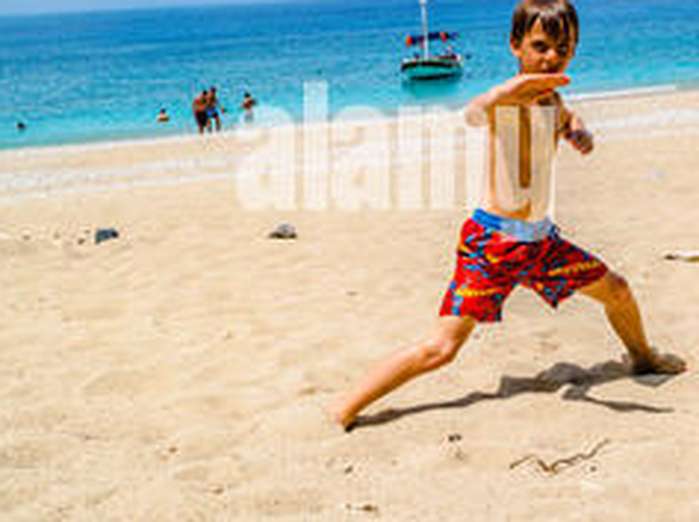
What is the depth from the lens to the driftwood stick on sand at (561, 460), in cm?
301.7
